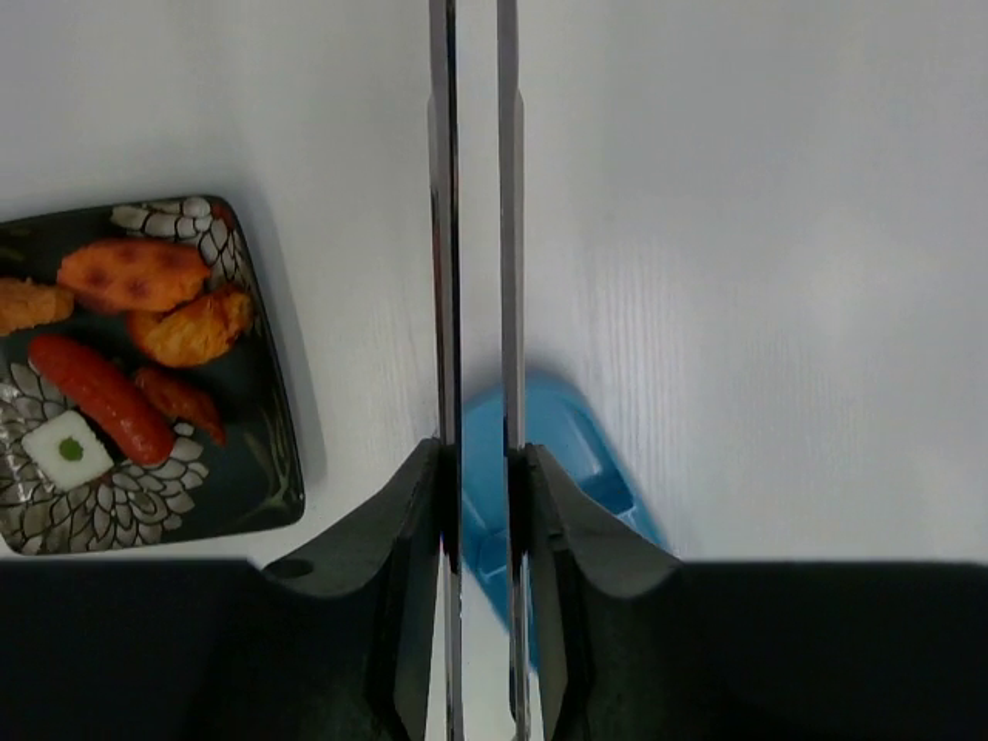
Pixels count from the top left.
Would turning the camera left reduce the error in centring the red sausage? yes
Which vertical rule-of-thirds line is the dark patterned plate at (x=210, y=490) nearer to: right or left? left
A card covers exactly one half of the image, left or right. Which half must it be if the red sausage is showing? right
